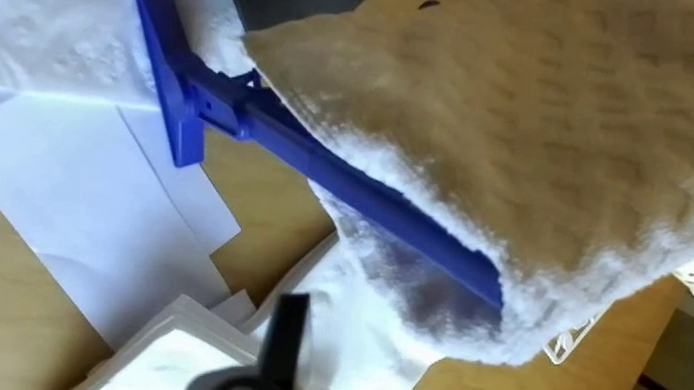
Operator: How far back is pixel 172,170 relative to pixel 312,165, as seen by the camera? Use a full sentence.
Robot: Subtracting the depth of pixel 312,165 from that of pixel 172,170 gives 13.2 centimeters.
Operator: How far back is pixel 2,375 relative to the upright blue rack located at 376,203, as seen by the camera? Use a full sentence.
Robot: Subtracting the depth of the upright blue rack located at 376,203 from that of pixel 2,375 gives 15.4 centimeters.
Operator: How far back is pixel 329,1 relative to pixel 382,62, as seen by the camera? Use a full sentence.
Robot: Subtracting the depth of pixel 382,62 from that of pixel 329,1 gives 16.7 centimeters.
